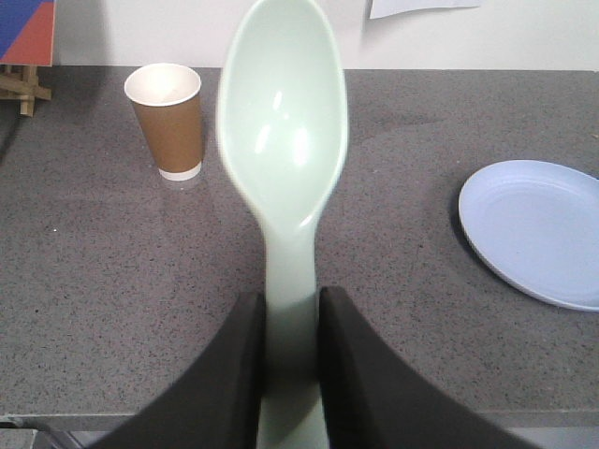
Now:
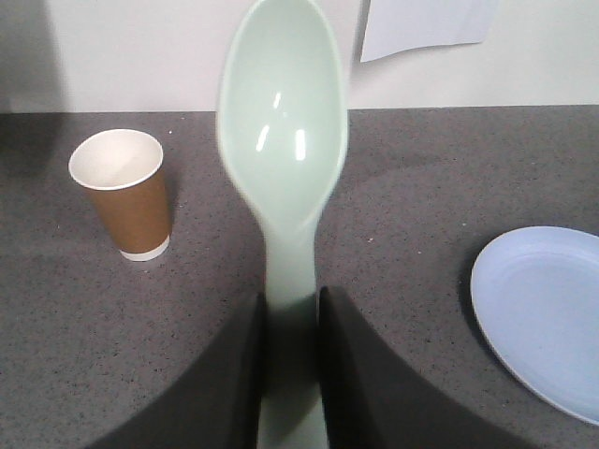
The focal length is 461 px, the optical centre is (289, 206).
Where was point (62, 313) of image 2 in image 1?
[113, 217]
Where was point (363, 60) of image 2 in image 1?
[372, 16]
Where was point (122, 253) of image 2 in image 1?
[161, 172]
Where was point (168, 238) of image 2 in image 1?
[200, 163]
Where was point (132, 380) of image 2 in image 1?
[173, 265]
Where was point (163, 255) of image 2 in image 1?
[196, 178]
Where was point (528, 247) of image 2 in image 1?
[512, 177]
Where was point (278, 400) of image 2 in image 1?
moved
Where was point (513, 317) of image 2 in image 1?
[494, 229]
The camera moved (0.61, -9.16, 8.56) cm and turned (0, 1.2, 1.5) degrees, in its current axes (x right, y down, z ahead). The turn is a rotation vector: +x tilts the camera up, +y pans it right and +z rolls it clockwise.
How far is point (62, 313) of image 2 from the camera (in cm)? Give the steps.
Same point in image 1: (113, 217)
Lens distortion: small
Without the rotation = (113, 217) rotated by (0, -1.2, -1.5) degrees = (102, 222)
Disparity in y = 222 - 313 = -91 px
Pixels from centre = 222 - 206 = 16 px
Depth = (focal length × move down - pixels from centre × move ahead) / disparity = (461 × (-9.16) - 16 × 8.56) / (-91) = (-4222.76 - 136.96) / (-91) = -4359.72 / (-91) = 47.9 cm
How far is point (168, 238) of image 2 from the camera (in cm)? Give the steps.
Same point in image 1: (200, 163)
Lens distortion: small
Without the rotation = (200, 163) rotated by (0, -1.2, -1.5) degrees = (189, 165)
Disparity in y = 165 - 238 = -73 px
Pixels from centre = 165 - 206 = -41 px
Depth = (focal length × move down - pixels from centre × move ahead) / disparity = (461 × (-9.16) - (-41) × 8.56) / (-73) = (-4222.76 - (-350.96)) / (-73) = -3871.8 / (-73) = 53.0 cm
